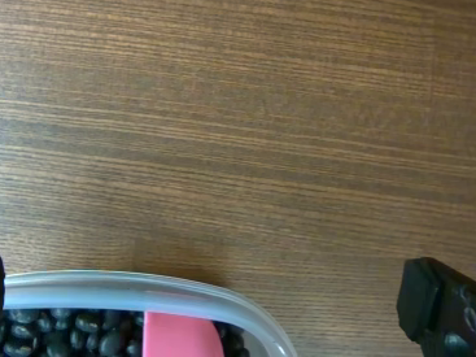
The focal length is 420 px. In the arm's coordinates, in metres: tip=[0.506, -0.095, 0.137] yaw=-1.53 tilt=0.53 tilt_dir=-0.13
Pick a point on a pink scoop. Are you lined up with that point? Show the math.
Pink scoop: at (179, 336)
Going straight down, the gripper lands at: (184, 206)
Gap right in the image ≈ -0.004 m
Gap up in the image ≈ -0.046 m
Image right, in the arm's axes = (cos(yaw), sin(yaw)) = (cos(-1.53), sin(-1.53)) = (0.041, -0.999)
Image up, in the arm's axes = (-sin(yaw), cos(yaw)) = (0.999, 0.041)
Move = gap right * image right + gap up * image up = -0.004 * (0.041, -0.999) + (-0.046) * (0.999, 0.041) = (-0.046, 0.002) m
Target = tip + move = (0.506, -0.095) + (-0.046, 0.002) = (0.460, -0.093) m
Length of the move = sqrt((-0.046)^2 + 0.002^2) = 0.046 m
Lined up (within 0.02 m)? 0.046 >= 0.02, so no
